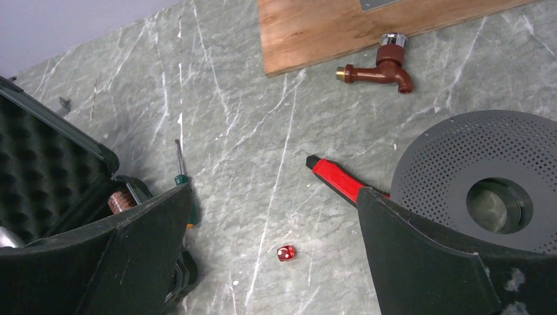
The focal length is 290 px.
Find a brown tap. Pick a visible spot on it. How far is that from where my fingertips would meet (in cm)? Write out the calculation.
Where the fingertips would meet: at (272, 192), depth ≈ 14.9 cm
Brown tap: at (387, 73), depth ≈ 39.3 cm
Ahead = object depth − fingertip depth = 39.3 − 14.9 = 24.4 cm
Right of the fingertips ≈ 15.0 cm
Down from the fingertips ≈ -13.3 cm
Total distance = √(ahead² + right² + down²) = √(24.4² + 15.0² + (-13.3)²) = 31.6 cm
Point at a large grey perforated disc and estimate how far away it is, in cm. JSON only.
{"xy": [484, 144], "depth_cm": 29.2}
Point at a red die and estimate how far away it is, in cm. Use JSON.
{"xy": [285, 252], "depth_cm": 37.5}
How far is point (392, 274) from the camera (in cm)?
10.0
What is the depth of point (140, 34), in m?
0.622
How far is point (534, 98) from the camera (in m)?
0.347
